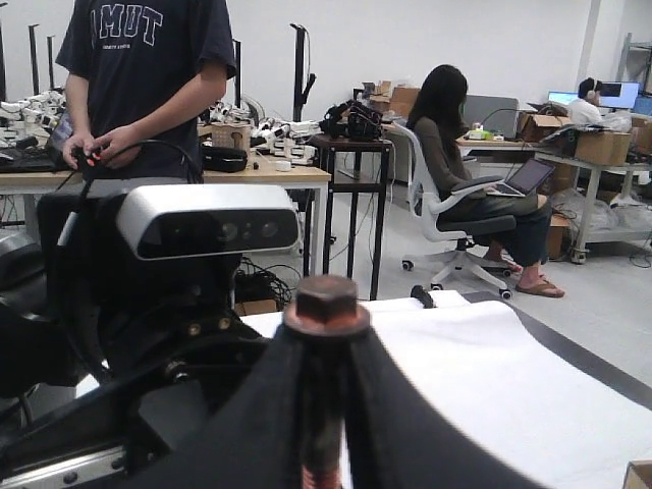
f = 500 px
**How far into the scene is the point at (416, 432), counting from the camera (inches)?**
2.9 inches

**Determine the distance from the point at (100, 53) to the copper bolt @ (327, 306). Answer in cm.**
138.3 centimeters

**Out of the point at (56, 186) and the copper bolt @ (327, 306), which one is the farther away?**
The point at (56, 186)

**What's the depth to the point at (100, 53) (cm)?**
127.9 centimeters

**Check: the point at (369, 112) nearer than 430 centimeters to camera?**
Yes

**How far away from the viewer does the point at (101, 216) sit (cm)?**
22.0 centimeters

